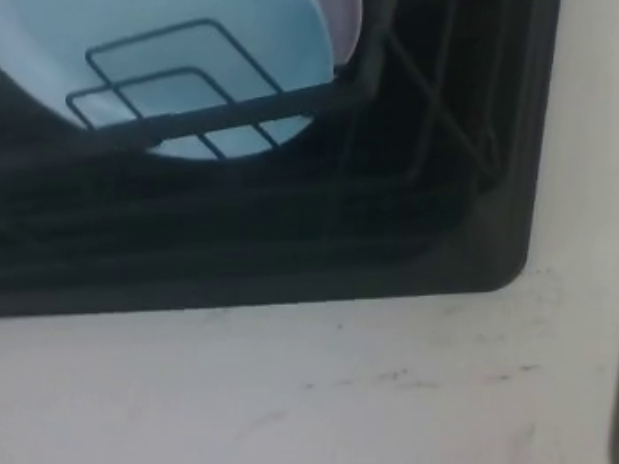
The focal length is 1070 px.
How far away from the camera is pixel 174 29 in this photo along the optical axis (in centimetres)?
49.5

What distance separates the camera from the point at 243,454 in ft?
1.515

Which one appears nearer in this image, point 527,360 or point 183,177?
point 527,360

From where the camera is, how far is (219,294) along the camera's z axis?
20.26 inches

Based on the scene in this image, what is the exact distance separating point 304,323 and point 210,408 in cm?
5.7

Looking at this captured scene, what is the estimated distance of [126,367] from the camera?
53.1 cm

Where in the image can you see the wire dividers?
(172, 87)

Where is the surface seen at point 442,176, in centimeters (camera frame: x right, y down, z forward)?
(5.5, -2.3, 44.4)

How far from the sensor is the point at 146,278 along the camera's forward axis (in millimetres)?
528

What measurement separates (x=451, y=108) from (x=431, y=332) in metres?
0.098

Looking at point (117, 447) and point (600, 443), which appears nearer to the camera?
point (600, 443)

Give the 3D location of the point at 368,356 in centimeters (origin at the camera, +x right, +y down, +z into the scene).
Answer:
(2.5, 5.3, 45.7)

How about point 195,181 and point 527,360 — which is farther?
point 195,181

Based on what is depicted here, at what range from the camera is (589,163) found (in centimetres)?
45.8

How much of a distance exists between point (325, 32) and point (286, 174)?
0.079m

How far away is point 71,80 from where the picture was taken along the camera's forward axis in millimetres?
554

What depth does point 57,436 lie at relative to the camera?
52.8cm

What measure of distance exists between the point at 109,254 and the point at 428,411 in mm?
195
